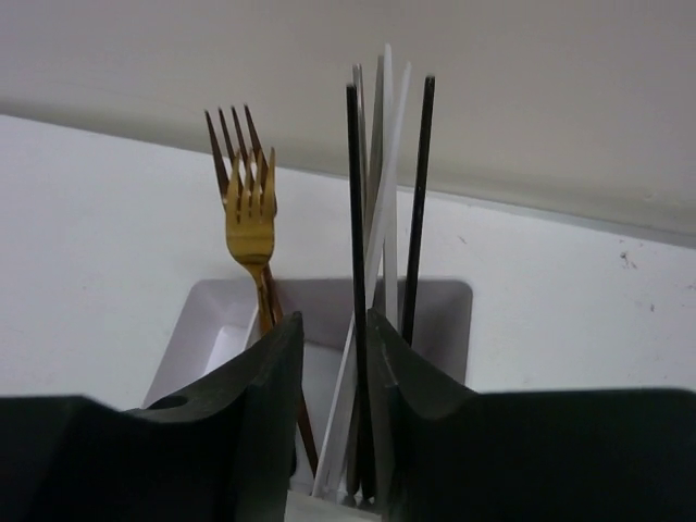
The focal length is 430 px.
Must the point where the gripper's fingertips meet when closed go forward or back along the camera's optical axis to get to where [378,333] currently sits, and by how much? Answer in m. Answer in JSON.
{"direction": "back", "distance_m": 0.033}

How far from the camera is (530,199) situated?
37.3 centimetres

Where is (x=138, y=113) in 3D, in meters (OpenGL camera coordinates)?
(-0.185, 0.131, -0.372)

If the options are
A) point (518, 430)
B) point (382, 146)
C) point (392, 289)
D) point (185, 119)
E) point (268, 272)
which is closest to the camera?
point (518, 430)

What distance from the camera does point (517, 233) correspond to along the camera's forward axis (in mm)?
349

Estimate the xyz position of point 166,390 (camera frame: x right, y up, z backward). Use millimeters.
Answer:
(-101, -70, -235)

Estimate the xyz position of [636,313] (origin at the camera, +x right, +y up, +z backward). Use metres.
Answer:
(0.215, -0.037, -0.319)

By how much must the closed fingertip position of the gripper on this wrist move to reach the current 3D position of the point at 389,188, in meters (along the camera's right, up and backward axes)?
(0.021, 0.048, -0.017)

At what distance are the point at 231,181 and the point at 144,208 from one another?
18.9 centimetres

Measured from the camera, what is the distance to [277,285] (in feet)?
0.714

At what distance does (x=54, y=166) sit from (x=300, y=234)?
0.744ft

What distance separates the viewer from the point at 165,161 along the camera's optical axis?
374 millimetres

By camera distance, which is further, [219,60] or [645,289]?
[645,289]

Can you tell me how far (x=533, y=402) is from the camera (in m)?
0.033

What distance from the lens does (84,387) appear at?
0.931 ft

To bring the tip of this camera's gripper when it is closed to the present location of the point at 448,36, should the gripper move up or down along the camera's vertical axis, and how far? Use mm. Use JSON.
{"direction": "up", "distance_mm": 157}

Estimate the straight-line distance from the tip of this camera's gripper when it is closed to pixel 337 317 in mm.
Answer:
91

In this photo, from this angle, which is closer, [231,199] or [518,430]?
[518,430]

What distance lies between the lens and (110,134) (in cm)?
39.3

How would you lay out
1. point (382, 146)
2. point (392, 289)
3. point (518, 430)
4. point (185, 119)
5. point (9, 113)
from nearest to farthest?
point (518, 430)
point (382, 146)
point (392, 289)
point (185, 119)
point (9, 113)

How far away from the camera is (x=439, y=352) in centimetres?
19.7

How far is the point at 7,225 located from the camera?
1.117 feet

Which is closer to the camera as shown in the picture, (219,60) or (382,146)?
(382,146)

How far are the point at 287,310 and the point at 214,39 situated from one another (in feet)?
0.643

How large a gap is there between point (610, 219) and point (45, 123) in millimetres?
518

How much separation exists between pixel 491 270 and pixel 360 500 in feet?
0.698

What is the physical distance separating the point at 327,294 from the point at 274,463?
0.431 feet
